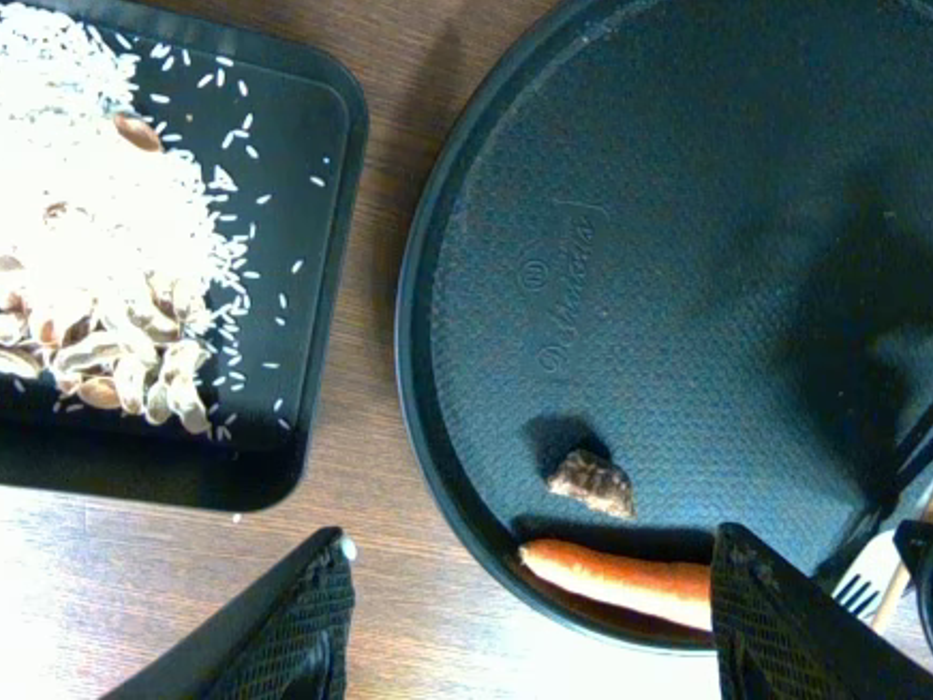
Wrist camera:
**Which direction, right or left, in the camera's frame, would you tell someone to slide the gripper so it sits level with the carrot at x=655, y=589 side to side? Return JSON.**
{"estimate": "right"}

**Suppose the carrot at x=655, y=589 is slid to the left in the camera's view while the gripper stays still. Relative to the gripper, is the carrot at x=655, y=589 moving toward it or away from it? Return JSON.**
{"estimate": "toward it"}

